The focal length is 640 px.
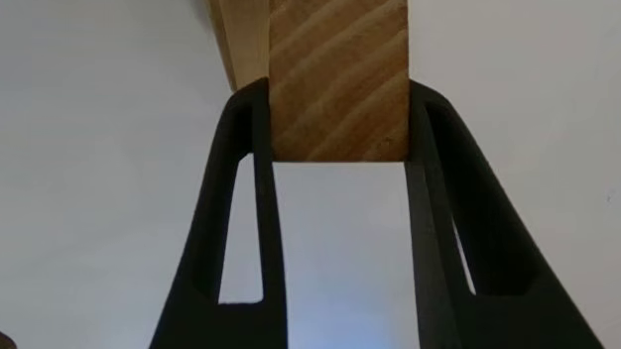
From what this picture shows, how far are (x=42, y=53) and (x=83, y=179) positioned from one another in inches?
2.67

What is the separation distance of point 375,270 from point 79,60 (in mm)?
217

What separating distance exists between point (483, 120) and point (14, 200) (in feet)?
0.658

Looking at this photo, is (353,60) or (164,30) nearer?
(353,60)

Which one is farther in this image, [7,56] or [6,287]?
[6,287]

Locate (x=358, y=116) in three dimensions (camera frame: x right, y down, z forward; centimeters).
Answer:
(0.8, -1.0, 11.2)

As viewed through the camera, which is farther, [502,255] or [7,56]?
[7,56]

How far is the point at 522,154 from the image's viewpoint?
31.0cm

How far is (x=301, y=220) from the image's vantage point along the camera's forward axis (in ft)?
1.023

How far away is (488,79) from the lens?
0.261 meters

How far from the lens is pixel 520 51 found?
25.2 cm

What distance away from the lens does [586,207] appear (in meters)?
0.366

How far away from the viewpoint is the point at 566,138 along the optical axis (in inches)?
12.08

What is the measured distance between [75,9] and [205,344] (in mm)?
149

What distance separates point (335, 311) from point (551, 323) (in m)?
0.331

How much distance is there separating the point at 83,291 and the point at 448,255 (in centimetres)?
27.7

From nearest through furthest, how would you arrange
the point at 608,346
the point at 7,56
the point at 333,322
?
the point at 7,56 < the point at 333,322 < the point at 608,346

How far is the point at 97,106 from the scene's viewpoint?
0.741ft

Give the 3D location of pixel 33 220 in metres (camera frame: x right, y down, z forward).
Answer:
(-0.117, 0.019, 0.269)

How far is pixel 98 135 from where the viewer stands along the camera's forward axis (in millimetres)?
237

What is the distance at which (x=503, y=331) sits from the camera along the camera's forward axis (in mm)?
76

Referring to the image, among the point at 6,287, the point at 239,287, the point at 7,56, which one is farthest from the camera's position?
the point at 239,287

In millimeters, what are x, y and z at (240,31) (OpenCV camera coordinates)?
(-17, -36, 156)
